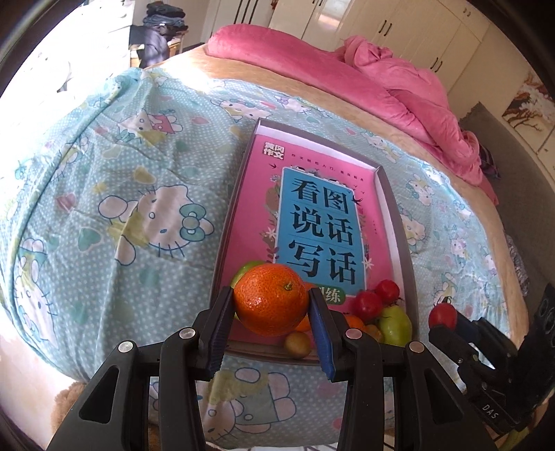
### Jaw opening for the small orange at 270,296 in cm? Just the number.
3.7

